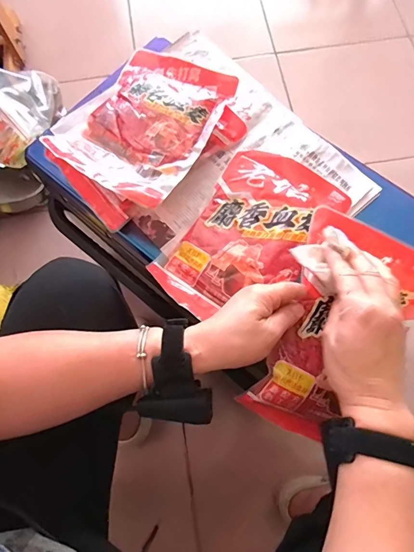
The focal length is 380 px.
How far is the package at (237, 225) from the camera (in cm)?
49.2
